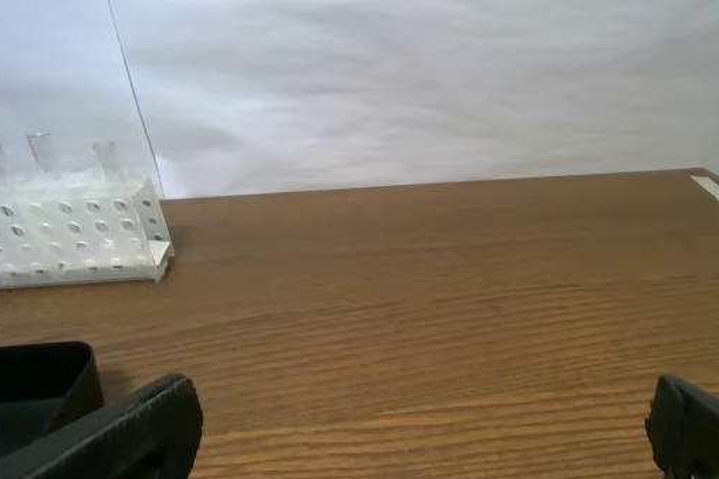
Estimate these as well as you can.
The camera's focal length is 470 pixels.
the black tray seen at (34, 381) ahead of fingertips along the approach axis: 0.123 m
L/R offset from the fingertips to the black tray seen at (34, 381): 0.265 m left
